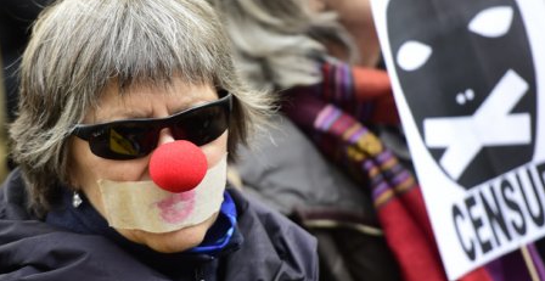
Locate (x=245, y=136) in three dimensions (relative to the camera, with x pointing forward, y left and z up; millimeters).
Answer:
(5270, 52, 7)

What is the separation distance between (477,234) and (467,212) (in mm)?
51

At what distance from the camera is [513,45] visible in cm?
600

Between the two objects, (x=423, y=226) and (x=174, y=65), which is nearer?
(x=174, y=65)

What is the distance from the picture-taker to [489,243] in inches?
229

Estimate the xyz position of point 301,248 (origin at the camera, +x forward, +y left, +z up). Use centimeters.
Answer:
(528, -5, -21)

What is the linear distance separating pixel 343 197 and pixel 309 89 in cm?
35

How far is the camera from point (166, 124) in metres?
4.60

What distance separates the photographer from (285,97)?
253 inches

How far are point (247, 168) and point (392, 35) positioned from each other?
47cm

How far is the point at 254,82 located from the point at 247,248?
57.7 inches

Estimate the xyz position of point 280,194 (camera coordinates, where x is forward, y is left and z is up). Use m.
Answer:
(6.14, -0.02, -0.12)

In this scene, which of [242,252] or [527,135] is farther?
[527,135]

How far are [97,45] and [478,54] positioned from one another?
161cm

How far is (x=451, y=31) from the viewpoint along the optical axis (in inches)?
241

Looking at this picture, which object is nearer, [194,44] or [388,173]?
[194,44]

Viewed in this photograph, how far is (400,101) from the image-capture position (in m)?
5.85

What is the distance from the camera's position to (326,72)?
6.54 m

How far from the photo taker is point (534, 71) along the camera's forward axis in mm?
5956

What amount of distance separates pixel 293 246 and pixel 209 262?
13.4 inches

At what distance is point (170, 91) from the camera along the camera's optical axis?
15.3 feet
